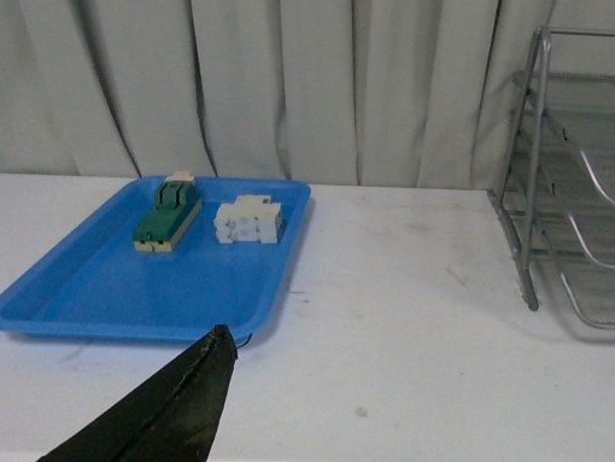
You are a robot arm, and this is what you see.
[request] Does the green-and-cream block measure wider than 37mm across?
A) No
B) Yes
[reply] B
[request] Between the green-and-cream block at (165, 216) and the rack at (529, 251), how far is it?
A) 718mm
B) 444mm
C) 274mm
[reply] B
